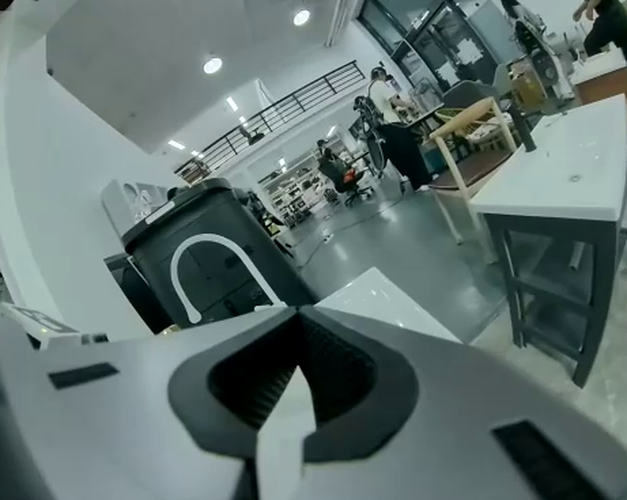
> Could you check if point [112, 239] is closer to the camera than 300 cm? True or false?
true
